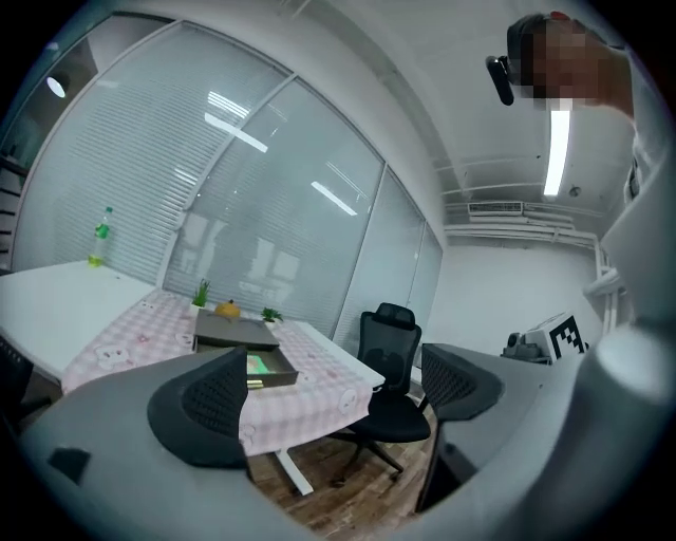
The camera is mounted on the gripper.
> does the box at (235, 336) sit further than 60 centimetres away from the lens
no
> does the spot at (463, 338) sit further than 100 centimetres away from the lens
yes
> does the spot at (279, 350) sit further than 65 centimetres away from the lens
no
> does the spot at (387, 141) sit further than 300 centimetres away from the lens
no
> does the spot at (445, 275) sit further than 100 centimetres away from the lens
yes
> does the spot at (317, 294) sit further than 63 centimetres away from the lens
yes
